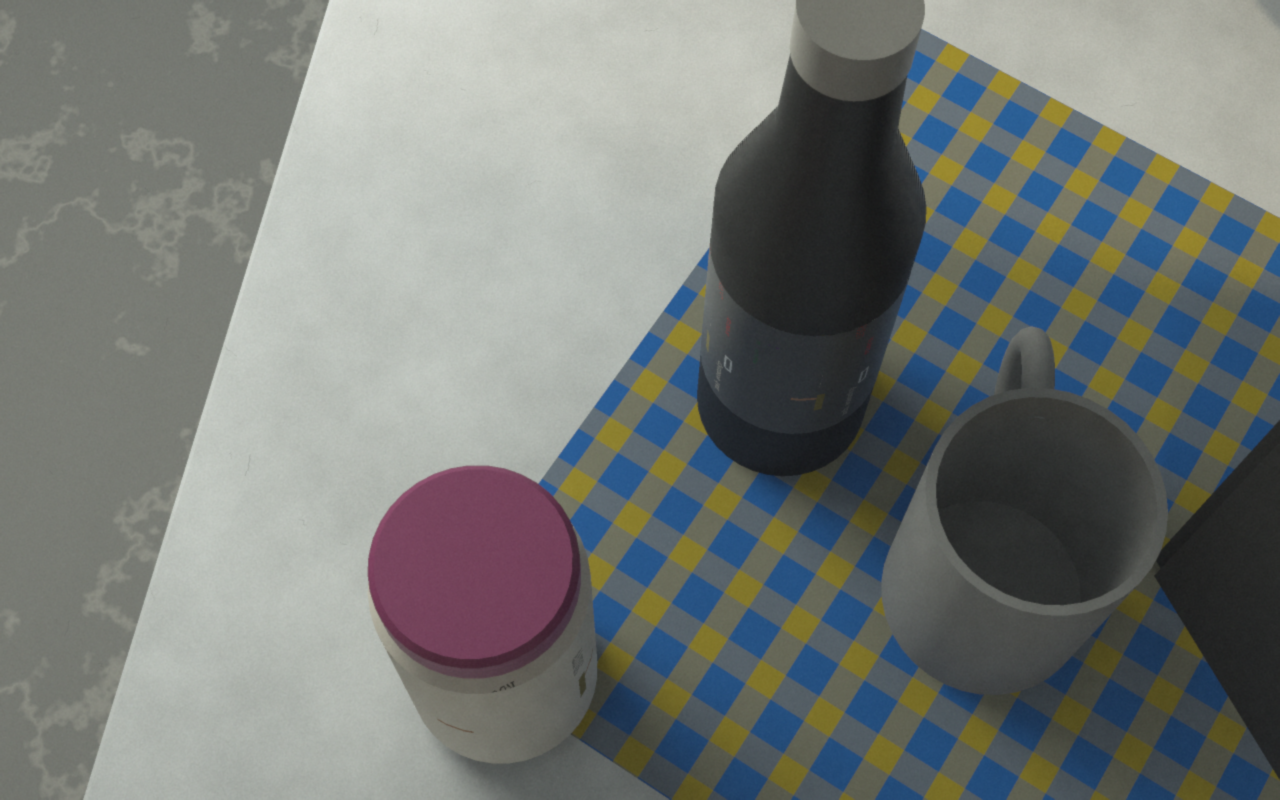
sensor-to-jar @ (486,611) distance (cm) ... 45.2
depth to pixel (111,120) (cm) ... 152.0
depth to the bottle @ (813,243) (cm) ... 45.6
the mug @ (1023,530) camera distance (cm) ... 58.6
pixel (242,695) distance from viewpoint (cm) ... 56.7
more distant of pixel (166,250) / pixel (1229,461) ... pixel (166,250)
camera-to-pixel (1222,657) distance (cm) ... 56.0
